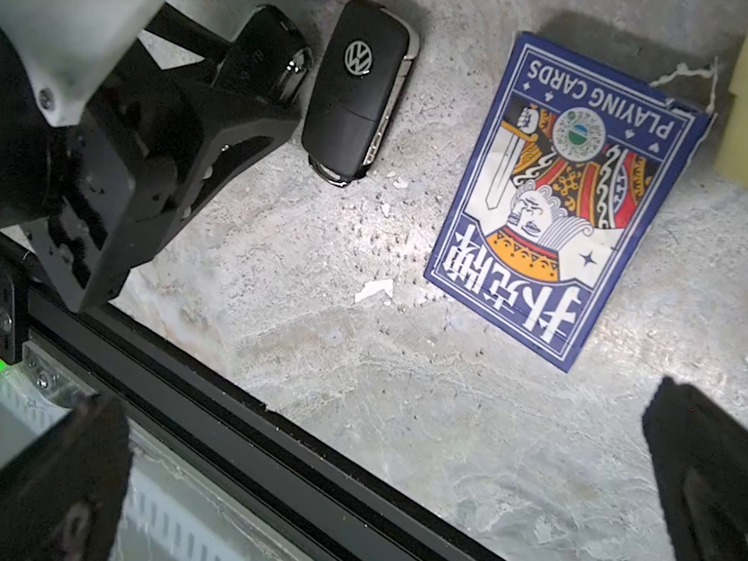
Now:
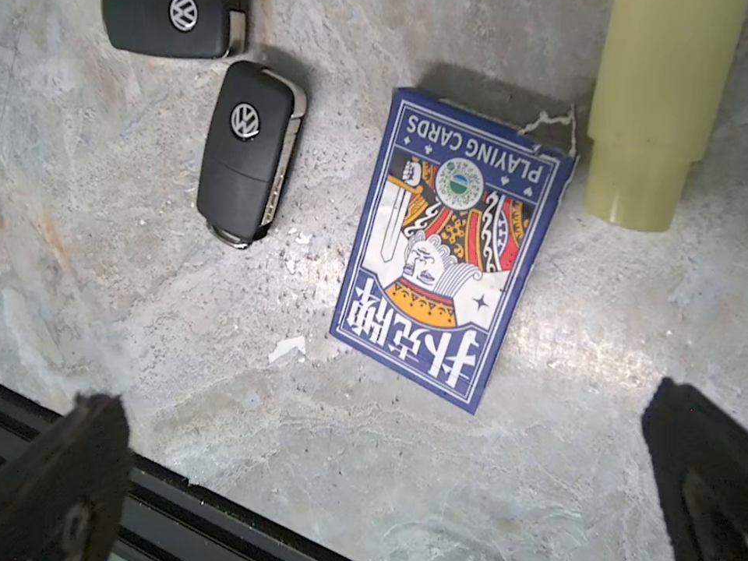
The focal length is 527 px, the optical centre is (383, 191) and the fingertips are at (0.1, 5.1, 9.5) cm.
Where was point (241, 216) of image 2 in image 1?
[344, 153]
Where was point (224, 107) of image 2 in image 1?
[339, 43]
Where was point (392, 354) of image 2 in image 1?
[486, 303]
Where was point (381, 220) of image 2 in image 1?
[490, 166]
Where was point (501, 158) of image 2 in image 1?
[628, 110]
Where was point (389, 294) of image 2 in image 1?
[490, 243]
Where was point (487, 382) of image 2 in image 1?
[585, 341]
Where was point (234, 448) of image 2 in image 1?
[312, 381]
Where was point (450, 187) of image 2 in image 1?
[568, 137]
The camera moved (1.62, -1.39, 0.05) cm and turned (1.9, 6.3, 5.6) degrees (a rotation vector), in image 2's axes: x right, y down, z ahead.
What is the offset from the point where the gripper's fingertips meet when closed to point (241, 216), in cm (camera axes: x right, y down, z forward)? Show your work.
Same point in image 1: (344, 153)
Lens distortion: small
Without the rotation = (344, 153) rotated by (-1.9, -6.3, -5.6) degrees = (282, 177)
Parallax in x = 282 - 241 = 41 px
Pixels from centre = 282 - 383 = -101 px
Depth = (focal length · move right - pixels from centre · move ahead) / parallax = (527 · 1.62 - (-101) · 0.05) / 41 = (853.74 - (-5.05)) / 41 = 858.79 / 41 = 20.9 cm
Right of the camera = (x - centre x) · depth / focal length = (241 - 383) · 20.9 / 527 = -5.6 cm
Down from the camera = (y - centre y) · depth / focal length = (216 - 191) · 20.9 / 527 = 1.0 cm
From the fingertips = (right, down, depth) - fingertips = (-5.6, 1.0, 20.9) - (0.1, 5.1, 9.5) = (-5.7, -4.1, 11.4) cm
Between the fingers? no
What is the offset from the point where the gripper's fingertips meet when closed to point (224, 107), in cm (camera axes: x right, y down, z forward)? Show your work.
Same point in image 1: (339, 43)
Lens distortion: small
Without the rotation = (339, 43) rotated by (-1.9, -6.3, -5.6) degrees = (267, 67)
Parallax in x = 267 - 224 = 43 px
Pixels from centre = 267 - 383 = -116 px
Depth = (focal length · move right - pixels from centre · move ahead) / parallax = (527 · 1.62 - (-116) · 0.05) / 43 = (853.74 - (-5.8)) / 43 = 859.54 / 43 = 20.0 cm
Right of the camera ≈ -6.0 cm
Down from the camera ≈ -3.0 cm
From the fingertips = (right, down, depth) - fingertips = (-6.0, -3.0, 20.0) - (0.1, 5.1, 9.5) = (-6.1, -8.1, 10.5) cm
Between the fingers? no
